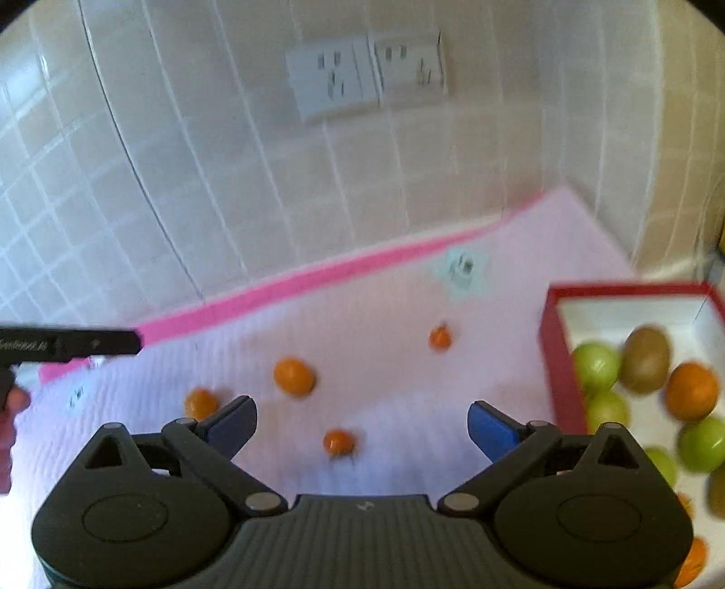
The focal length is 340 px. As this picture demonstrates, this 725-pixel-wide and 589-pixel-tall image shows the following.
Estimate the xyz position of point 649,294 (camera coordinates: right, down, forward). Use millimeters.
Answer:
(278, -26, 247)

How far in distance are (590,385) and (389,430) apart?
0.174 metres

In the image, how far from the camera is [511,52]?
0.950 feet

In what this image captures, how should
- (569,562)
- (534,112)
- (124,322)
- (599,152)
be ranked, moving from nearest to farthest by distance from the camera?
(569,562) < (599,152) < (534,112) < (124,322)

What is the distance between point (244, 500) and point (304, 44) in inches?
15.06

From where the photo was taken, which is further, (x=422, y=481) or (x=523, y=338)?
(x=523, y=338)

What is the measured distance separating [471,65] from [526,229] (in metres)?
0.214

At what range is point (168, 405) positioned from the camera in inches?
13.00

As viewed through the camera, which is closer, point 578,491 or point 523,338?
point 578,491

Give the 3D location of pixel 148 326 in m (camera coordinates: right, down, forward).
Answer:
(-0.311, 0.009, 0.411)

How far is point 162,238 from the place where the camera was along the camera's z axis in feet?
1.193

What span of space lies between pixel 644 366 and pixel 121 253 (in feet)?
1.942

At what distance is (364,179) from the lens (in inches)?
14.93

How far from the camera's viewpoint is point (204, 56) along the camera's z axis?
24.2 centimetres

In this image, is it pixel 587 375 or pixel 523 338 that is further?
pixel 523 338

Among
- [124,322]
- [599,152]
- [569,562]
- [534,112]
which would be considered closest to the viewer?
[569,562]

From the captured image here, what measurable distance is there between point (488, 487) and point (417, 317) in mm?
303

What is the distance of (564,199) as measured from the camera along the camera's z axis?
34.6 centimetres

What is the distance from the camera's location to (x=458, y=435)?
26.0 centimetres

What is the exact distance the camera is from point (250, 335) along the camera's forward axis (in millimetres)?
384

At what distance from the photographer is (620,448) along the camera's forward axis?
0.221 feet

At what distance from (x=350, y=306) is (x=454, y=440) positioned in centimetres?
19.2

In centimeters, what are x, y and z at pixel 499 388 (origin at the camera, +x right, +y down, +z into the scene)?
(11.8, 6.1, 28.2)
